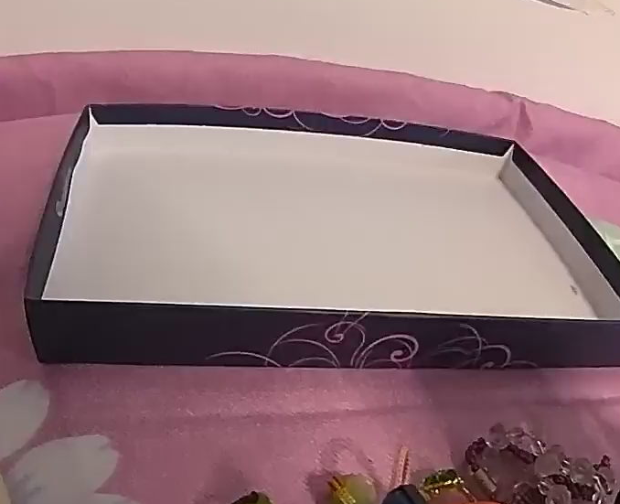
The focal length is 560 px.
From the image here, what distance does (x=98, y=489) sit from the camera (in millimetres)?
156

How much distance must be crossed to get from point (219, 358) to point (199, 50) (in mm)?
279

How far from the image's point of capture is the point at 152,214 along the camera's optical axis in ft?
0.926

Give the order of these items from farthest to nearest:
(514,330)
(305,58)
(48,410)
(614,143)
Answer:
(614,143) > (305,58) > (514,330) > (48,410)

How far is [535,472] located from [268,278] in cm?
14.4

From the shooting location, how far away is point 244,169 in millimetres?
337

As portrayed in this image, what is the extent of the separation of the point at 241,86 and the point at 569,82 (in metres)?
0.306

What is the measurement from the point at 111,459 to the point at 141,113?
23.0 centimetres

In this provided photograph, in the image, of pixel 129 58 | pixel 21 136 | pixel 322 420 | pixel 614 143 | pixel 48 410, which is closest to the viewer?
pixel 48 410

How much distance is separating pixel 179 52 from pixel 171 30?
0.018m

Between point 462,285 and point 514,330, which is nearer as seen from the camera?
point 514,330

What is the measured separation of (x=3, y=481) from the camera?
0.149 m

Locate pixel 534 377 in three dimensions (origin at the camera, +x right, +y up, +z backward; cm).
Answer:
(10.7, -5.2, -24.3)

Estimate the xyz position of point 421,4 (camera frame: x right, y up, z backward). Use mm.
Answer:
(99, 196, -415)

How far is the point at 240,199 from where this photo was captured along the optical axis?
30.9cm

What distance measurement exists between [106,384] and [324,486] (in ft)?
0.286

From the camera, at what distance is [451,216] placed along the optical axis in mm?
343

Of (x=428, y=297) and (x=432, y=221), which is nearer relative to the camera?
(x=428, y=297)

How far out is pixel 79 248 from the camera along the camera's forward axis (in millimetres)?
248

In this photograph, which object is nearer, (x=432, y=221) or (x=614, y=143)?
(x=432, y=221)

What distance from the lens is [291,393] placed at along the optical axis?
0.208 meters

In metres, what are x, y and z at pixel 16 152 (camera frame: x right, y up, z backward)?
(-0.173, 0.066, -0.305)

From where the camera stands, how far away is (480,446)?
0.637 feet
